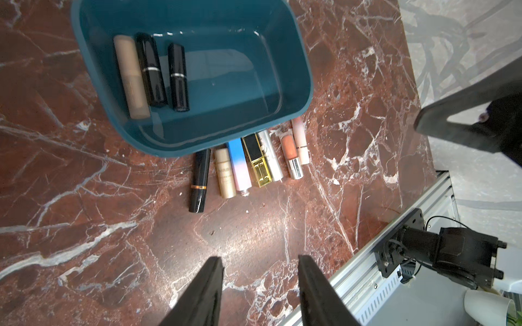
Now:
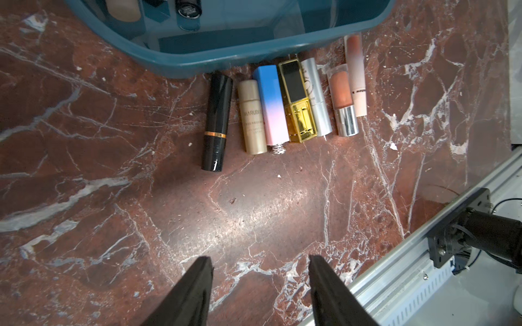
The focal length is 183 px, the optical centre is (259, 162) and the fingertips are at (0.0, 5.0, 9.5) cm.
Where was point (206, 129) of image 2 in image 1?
[192, 183]
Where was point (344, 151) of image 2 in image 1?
[296, 188]
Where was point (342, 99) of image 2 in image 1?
[290, 153]
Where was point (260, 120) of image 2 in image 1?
[230, 174]
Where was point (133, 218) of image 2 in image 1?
[138, 250]
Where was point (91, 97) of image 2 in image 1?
[114, 168]
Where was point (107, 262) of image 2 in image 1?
[118, 285]
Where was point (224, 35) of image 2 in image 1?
[205, 120]
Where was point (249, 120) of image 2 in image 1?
[223, 175]
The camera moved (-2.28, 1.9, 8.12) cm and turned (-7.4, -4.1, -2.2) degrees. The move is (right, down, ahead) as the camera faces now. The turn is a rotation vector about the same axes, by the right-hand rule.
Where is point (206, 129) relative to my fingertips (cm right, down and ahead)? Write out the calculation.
Match in image 1: (192, 183)
Lens distortion: small, but non-square pixels can throw off triangulation
Depth by eye ≈ 15.9 cm
Right of the camera ≈ -4.6 cm
Down from the camera ≈ -2.6 cm
Offset = (right, down, depth) - fingertips = (-4.6, -2.6, 15.9) - (0.0, 5.0, 9.5) = (-4.6, -7.6, 6.4) cm
Would closing now pinch that exact spot? no
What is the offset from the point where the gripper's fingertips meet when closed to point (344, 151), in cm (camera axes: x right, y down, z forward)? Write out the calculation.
Match in image 1: (296, 188)
Lens distortion: small
With the camera's turn undone = (296, 188) rotated by (7.4, 4.1, 2.2) degrees = (309, 166)
Disparity in x = 309 - 344 = -35 px
Pixels from centre = 309 - 259 = 50 px
Depth = (focal length × move right - pixels from centre × move ahead) / disparity = (183 × (-2.28) - 50 × 8.12) / (-35) = (-417.24 - 406) / (-35) = -823.24 / (-35) = 23.5 cm
Right of the camera ≈ 10.8 cm
Down from the camera ≈ -1.3 cm
Offset = (right, down, depth) - fingertips = (10.8, -1.3, 23.5) - (0.0, 5.0, 9.5) = (10.8, -6.3, 14.0) cm
Would closing now pinch that exact spot? no
